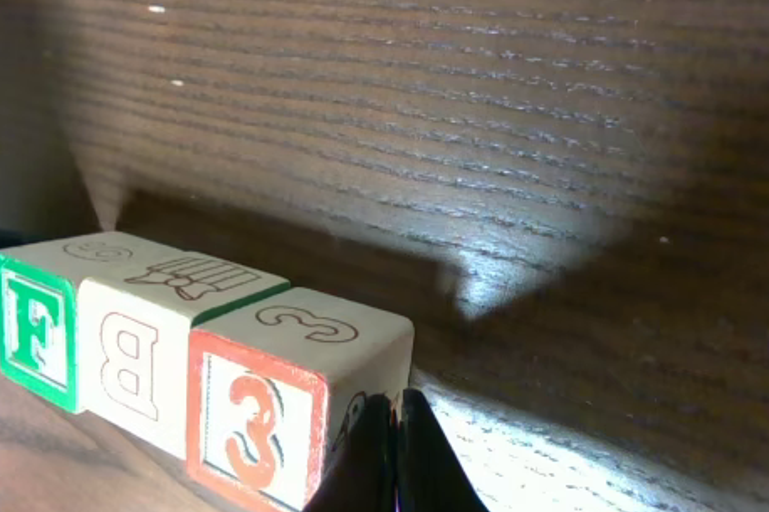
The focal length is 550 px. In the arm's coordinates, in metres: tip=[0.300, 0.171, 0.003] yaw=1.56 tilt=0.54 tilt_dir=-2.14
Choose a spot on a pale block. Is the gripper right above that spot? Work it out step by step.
Pale block: pixel (308, 351)
Going straight down, the gripper lands at: (421, 403)
Gap right in the image ~ -0.008 m
Gap up in the image ~ 0.018 m
Image right, in the arm's axes = (cos(yaw), sin(yaw)) = (cos(1.56), sin(1.56)) = (0.011, 1.000)
Image up, in the arm's axes = (-sin(yaw), cos(yaw)) = (-1.000, 0.011)
Move = gap right * image right + gap up * image up = -0.008 * (0.011, 1.000) + 0.018 * (-1.000, 0.011) = (-0.018, -0.008) m
New position = tip + move = (0.300, 0.171) + (-0.018, -0.008) = (0.282, 0.163) m
Length of the move = sqrt((-0.018)**2 + (-0.008)**2) = 0.01970 m
Lined up (within 0.02 m)? 0.01970 < 0.02, so yes
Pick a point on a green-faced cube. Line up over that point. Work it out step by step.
Green-faced cube: pixel (42, 269)
Going straight down, the gripper lands at: (421, 403)
Gap right in the image ~ -0.069 m
Gap up in the image ~ 0.025 m
Image right, in the arm's axes = (cos(yaw), sin(yaw)) = (cos(1.56), sin(1.56)) = (0.011, 1.000)
Image up, in the arm's axes = (-sin(yaw), cos(yaw)) = (-1.000, 0.011)
Move = gap right * image right + gap up * image up = -0.069 * (0.011, 1.000) + 0.025 * (-1.000, 0.011) = (-0.026, -0.069) m
New position = tip + move = (0.300, 0.171) + (-0.026, -0.069) = (0.274, 0.102) m
Length of the move = sqrt((-0.026)**2 + (-0.069)**2) = 0.074 m
Lined up before moving (within 0.02 m)? 0.074 >= 0.02, so no
